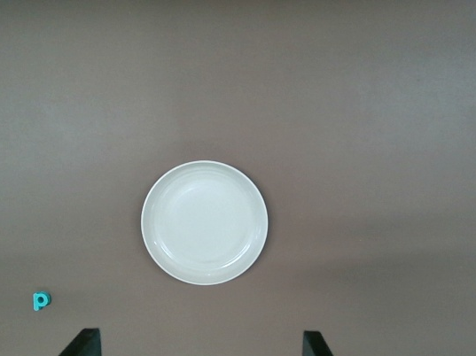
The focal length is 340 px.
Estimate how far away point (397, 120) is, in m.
0.534
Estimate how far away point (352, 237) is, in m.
0.562
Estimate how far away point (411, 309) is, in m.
0.578
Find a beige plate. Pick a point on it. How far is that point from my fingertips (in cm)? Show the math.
Where the fingertips would meet: at (204, 338), depth ≈ 16.4 cm
Beige plate: at (206, 182), depth ≈ 54.5 cm
Forward = object depth - fingertip depth = 54.5 - 16.4 = 38.1 cm
Right of the fingertips ≈ -2.3 cm
Down from the fingertips ≈ -10.9 cm
Straight-line distance = √(forward² + right² + down²) = √(38.1² + (-2.3)² + (-10.9)²) = 39.7 cm
